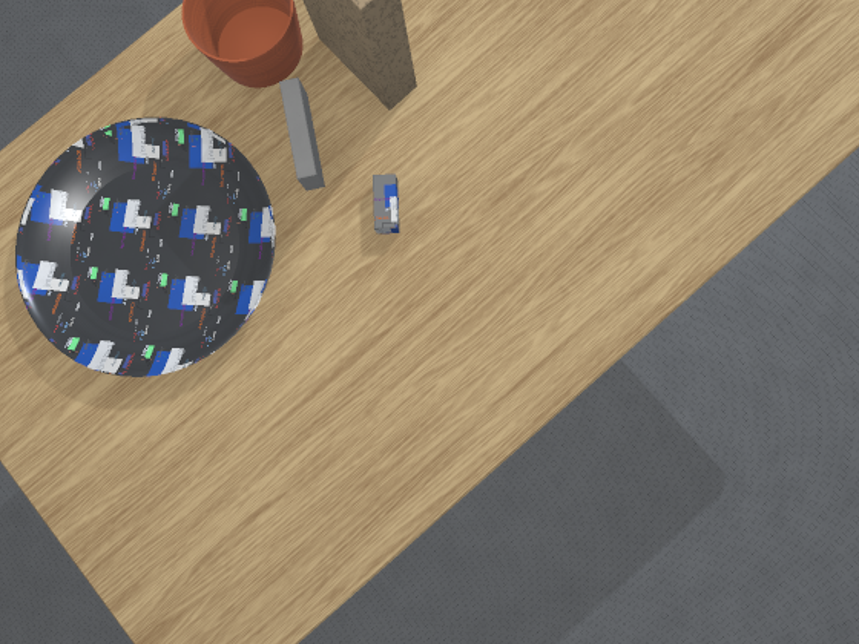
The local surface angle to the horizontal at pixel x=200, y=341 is 25 degrees.
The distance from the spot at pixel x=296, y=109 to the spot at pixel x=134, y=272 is 21.7 cm.
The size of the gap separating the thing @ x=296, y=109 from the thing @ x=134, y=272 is 3.2 cm.
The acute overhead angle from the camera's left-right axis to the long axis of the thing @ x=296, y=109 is 78 degrees.
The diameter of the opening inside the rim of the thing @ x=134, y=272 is 24.2 cm.
